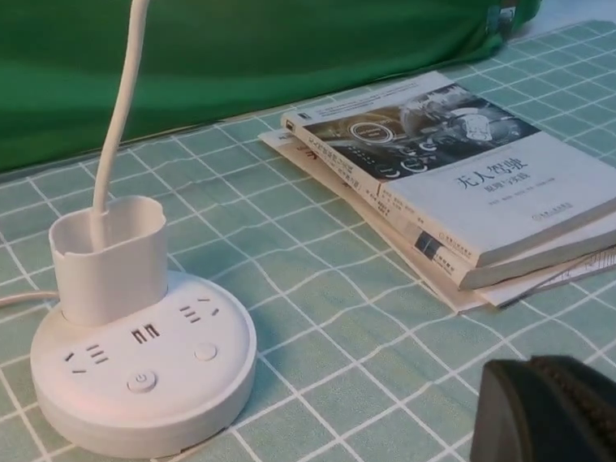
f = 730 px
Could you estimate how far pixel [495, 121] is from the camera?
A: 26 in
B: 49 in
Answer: A: 26 in
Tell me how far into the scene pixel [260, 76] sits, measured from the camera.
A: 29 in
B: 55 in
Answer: A: 29 in
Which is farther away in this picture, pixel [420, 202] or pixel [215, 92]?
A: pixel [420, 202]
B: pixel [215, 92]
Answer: B: pixel [215, 92]
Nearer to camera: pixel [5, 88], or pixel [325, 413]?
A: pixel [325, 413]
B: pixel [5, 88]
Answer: A: pixel [325, 413]
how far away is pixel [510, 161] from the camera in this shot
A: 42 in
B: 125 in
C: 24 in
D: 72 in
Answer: C: 24 in
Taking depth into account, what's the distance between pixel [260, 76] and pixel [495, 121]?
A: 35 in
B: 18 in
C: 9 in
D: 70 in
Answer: C: 9 in
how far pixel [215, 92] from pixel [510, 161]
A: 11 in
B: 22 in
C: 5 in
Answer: A: 11 in
